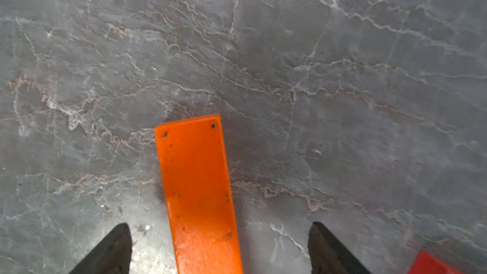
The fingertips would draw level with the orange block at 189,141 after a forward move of 0.024 meters.
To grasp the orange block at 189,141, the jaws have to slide left.
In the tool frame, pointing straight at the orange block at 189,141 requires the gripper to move up.
